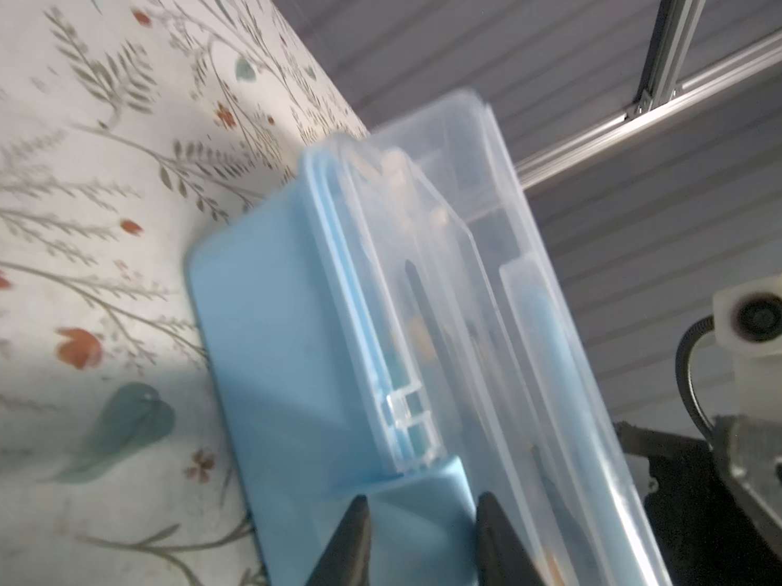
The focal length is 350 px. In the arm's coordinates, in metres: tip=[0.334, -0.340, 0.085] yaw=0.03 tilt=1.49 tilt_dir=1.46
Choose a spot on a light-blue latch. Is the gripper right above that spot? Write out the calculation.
Light-blue latch: at (419, 489)
Going straight down, the gripper lands at: (418, 518)
Error right in the image: about -0.005 m
Error up in the image: about 0.004 m
Image right, in the arm's axes = (cos(yaw), sin(yaw)) = (cos(0.03), sin(0.03)) = (1.000, 0.030)
Image up, in the arm's axes = (-sin(yaw), cos(yaw)) = (-0.030, 1.000)
Move = error right * image right + error up * image up = -0.005 * (1.000, 0.030) + 0.004 * (-0.030, 1.000) = (-0.005, 0.004) m
New position = tip + move = (0.334, -0.340) + (-0.005, 0.004) = (0.329, -0.336) m
Distance to move = sqrt((-0.005)^2 + 0.004^2) = 0.006 m
Lined up (within 0.02 m)? 0.006 < 0.02, so yes
